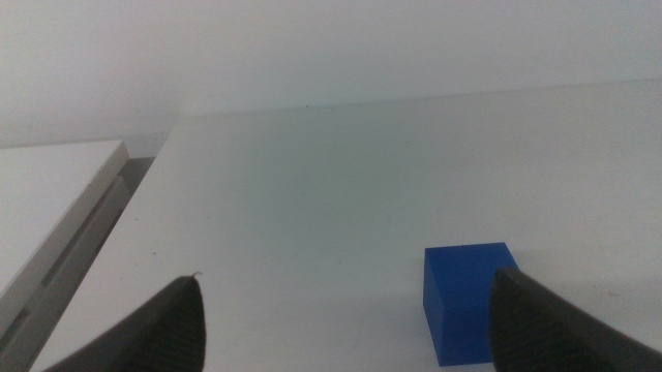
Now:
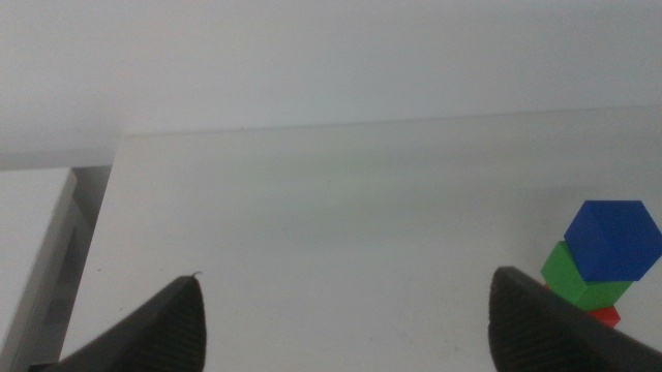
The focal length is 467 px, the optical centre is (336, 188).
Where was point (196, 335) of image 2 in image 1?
on the gripper
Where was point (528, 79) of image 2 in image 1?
[633, 37]
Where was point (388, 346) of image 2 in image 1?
hidden
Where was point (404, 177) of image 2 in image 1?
[494, 137]
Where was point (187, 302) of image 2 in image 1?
on the gripper
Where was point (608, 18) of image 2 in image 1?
out of view
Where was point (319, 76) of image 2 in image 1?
[386, 39]
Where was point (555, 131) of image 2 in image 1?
out of view
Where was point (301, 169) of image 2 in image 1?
[367, 136]
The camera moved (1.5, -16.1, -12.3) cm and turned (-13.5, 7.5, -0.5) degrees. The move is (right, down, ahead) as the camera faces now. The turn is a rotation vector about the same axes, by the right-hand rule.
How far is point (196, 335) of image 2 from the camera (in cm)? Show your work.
In image 1: it moves with the camera, so can't triangulate
Estimated depth ≈ 11.2 cm
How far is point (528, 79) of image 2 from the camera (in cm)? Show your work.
In image 1: (633, 37)
Lens distortion: small
With the camera's turn undone = (633, 37) rotated by (13.5, -7.5, 0.5) degrees = (581, -77)
Shift in y = -77 - 79 = -156 px
Pixels from centre = -77 - 188 = -265 px
Depth = (focal length × move down - pixels from centre × move ahead) / shift = (467 × (-16.1) - (-265) × (-12.3)) / (-156) = (-7518.7 - 3259.5) / (-156) = -10778.2 / (-156) = 69.1 cm
